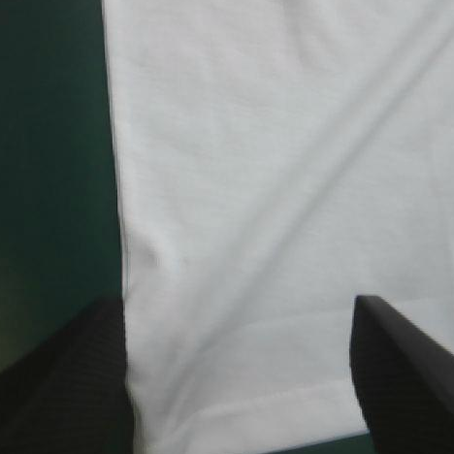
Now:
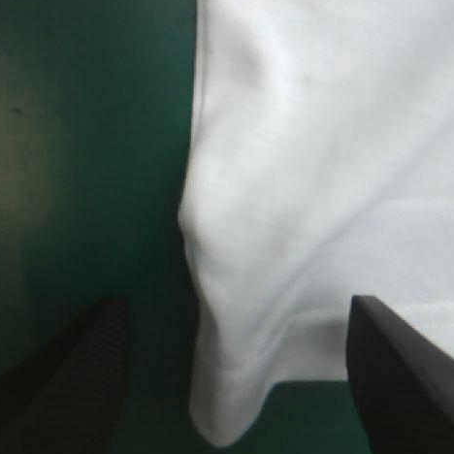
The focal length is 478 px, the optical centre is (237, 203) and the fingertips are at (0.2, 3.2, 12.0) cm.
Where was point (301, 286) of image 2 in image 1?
[191, 382]
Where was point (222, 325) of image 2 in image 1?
[144, 413]
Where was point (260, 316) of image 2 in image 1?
[167, 404]
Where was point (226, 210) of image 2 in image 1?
[143, 342]
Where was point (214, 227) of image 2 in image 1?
[136, 352]
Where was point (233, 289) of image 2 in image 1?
[148, 388]
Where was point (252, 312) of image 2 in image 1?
[161, 401]
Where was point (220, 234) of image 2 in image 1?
[140, 355]
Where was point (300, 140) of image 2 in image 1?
[183, 294]
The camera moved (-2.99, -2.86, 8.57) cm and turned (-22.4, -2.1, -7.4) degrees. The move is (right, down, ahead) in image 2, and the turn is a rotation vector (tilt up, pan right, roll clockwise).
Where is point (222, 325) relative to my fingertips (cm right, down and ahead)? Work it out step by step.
In image 1: (144, 413)
Lens distortion: small
Corrected for the turn = (144, 413) rotated by (22.4, 2.1, 7.4) degrees = (156, 203)
Parallax in y = 203 - 325 = -122 px
Pixels from centre = 203 - 203 = 0 px
Depth = (focal length * move down - pixels from centre * move ahead) / parallax = (478 * (-2.86) - 0 * 8.57) / (-122) = (-1367.08 - 0) / (-122) = -1367.08 / (-122) = 11.2 cm
Right of the camera = (x - centre x) * depth / focal length = (222 - 237) * 11.2 / 478 = -0.4 cm
Down from the camera = (y - centre y) * depth / focal length = (325 - 203) * 11.2 / 478 = 2.9 cm
From the fingertips = (right, down, depth) - fingertips = (-0.4, 2.9, 11.2) - (0.2, 3.2, 12.0) = (-0.6, -0.3, -0.8) cm
If I closed now, would that point be between the fingertips? yes
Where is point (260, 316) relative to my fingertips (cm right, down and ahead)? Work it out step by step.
In image 1: (167, 404)
Lens distortion: small
Corrected for the turn = (167, 404) rotated by (22.4, 2.1, 7.4) degrees = (178, 198)
Parallax in y = 198 - 316 = -118 px
Pixels from centre = 198 - 203 = -5 px
Depth = (focal length * move down - pixels from centre * move ahead) / parallax = (478 * (-2.86) - (-5) * 8.57) / (-118) = (-1367.08 - (-42.85)) / (-118) = -1324.23 / (-118) = 11.2 cm
Right of the camera = (x - centre x) * depth / focal length = (260 - 237) * 11.2 / 478 = 0.5 cm
Down from the camera = (y - centre y) * depth / focal length = (316 - 203) * 11.2 / 478 = 2.6 cm
From the fingertips = (right, down, depth) - fingertips = (0.5, 2.6, 11.2) - (0.2, 3.2, 12.0) = (0.3, -0.6, -0.8) cm
If I closed now, would that point be between the fingertips? yes
